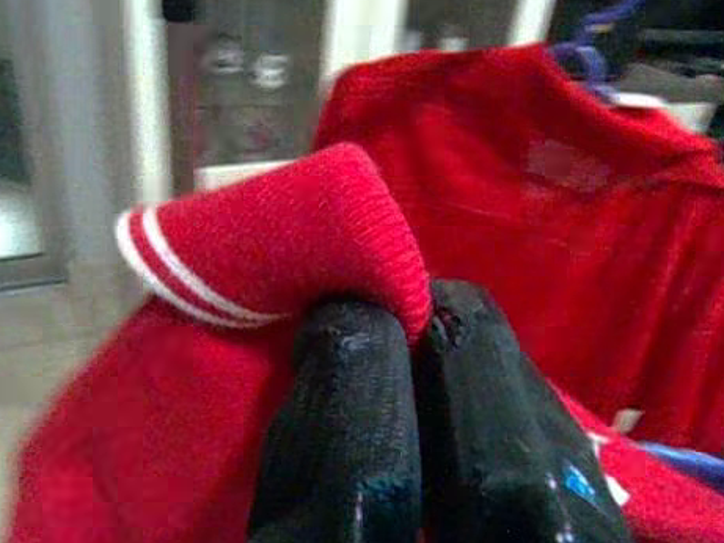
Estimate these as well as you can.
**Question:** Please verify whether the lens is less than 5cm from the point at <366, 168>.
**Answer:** no

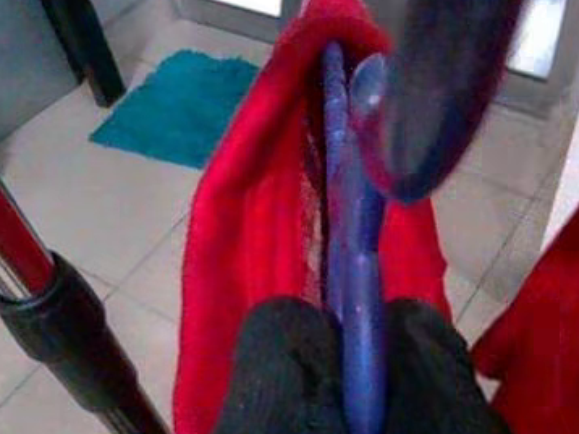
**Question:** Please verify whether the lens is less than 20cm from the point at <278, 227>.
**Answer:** yes

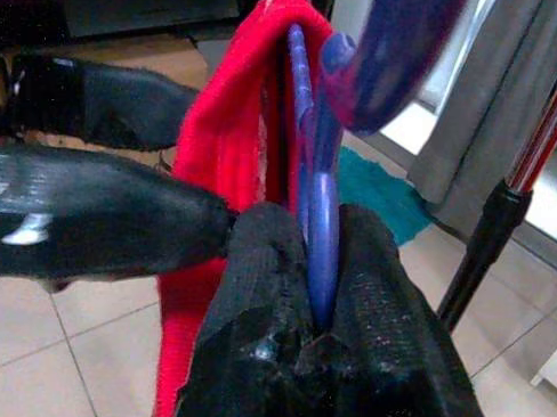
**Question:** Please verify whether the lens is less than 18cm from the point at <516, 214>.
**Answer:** no

